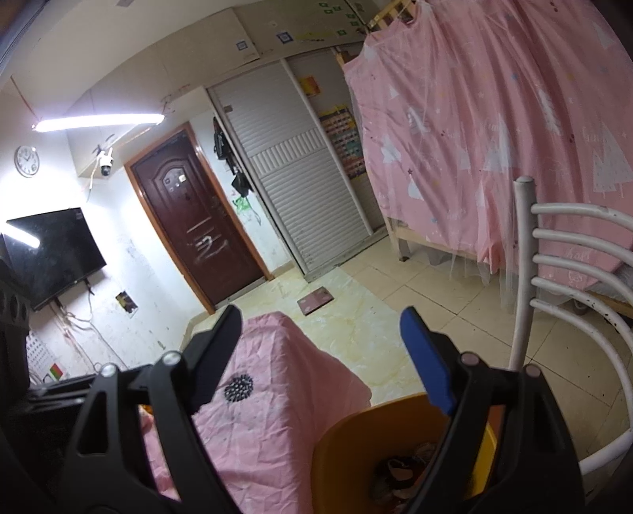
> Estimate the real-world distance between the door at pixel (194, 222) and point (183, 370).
2.82 metres
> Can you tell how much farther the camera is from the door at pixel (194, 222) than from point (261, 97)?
0.70 metres
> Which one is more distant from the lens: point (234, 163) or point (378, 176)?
Point (234, 163)
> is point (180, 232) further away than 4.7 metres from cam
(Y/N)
N
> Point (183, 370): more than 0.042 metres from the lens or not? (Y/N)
Y
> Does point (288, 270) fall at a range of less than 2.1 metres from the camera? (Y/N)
N
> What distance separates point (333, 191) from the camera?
2.15 metres
